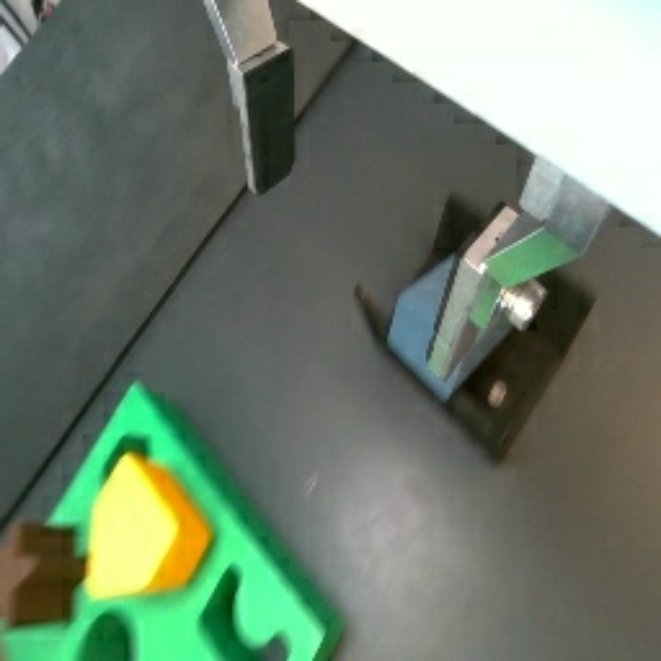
Q1. From where this photo was taken, how far away is point (435, 600)? Tell me briefly.
A1. Estimated at 28.0 cm.

Q2. is point (73, 533) more distant from the lens than point (605, 522)
True or false?
A2. true

Q3. Could you check which is nearer to the camera, point (47, 391) or point (427, 602)? Tell me briefly.
A3. It looks like point (427, 602) is nearer.

Q4. What's the range from the camera to point (367, 445)? Tell me briefly.
A4. About 32.6 cm.

Q5. How far from the camera would you say point (305, 166) is? Tell me briefly.
A5. Point (305, 166) sits about 43.5 cm away.

Q6. Measure how far point (73, 533) and point (605, 522) are from each other. Tell me briefly.
A6. Straight line: 39.4 cm.

